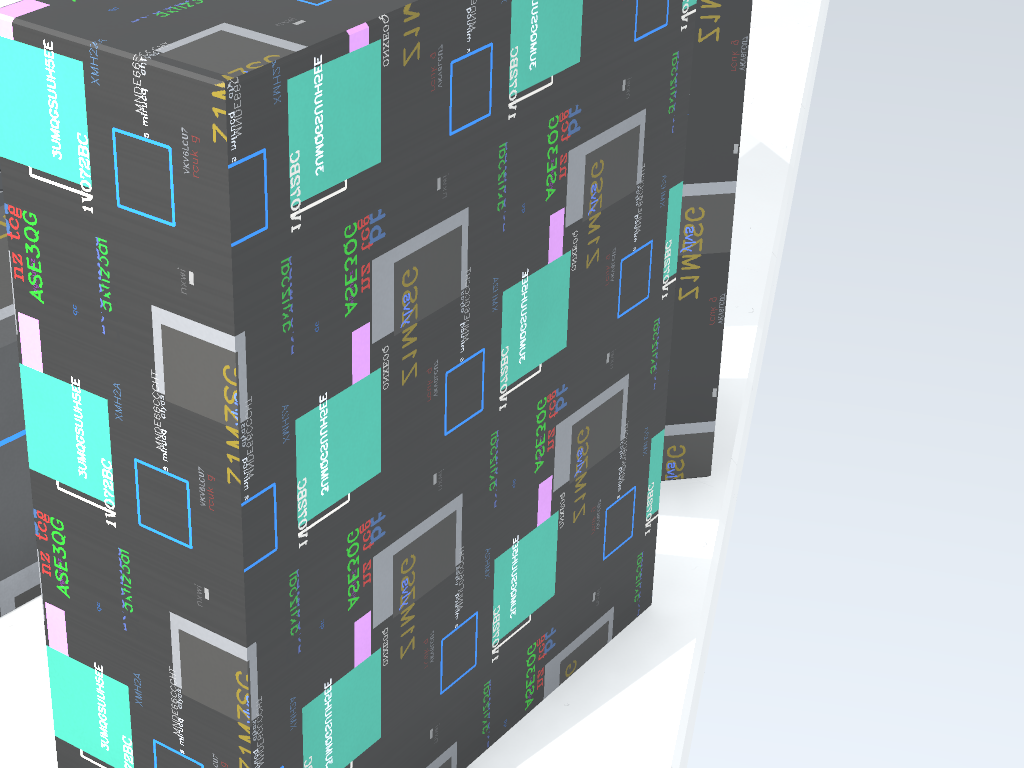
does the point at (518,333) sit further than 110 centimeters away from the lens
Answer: No.
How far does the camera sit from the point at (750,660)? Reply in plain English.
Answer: That's 209.3 centimeters.
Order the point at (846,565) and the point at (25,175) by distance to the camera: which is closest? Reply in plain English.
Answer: The point at (25,175), it seems.
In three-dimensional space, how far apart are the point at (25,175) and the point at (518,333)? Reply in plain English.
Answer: Around 12.8 centimeters, point to point.
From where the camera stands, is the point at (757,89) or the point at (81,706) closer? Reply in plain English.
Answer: the point at (81,706)
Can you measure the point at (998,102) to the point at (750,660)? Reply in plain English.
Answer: They're about 161.0 centimeters apart.
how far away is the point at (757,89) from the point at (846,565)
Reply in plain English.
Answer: Roughly 133.0 centimeters in a straight line.
